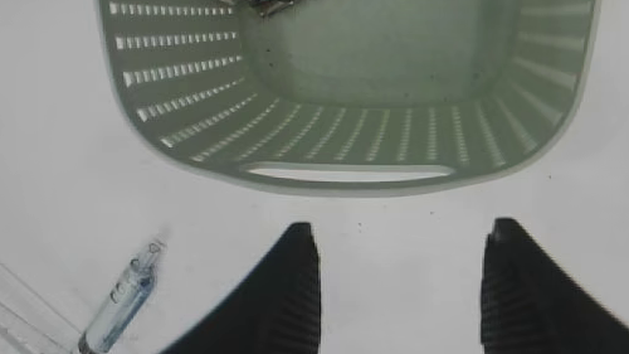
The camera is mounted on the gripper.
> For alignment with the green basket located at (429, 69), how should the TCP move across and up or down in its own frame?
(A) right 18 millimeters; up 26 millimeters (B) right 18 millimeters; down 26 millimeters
B
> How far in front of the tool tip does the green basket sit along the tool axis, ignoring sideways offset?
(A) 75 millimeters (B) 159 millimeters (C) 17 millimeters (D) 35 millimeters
B
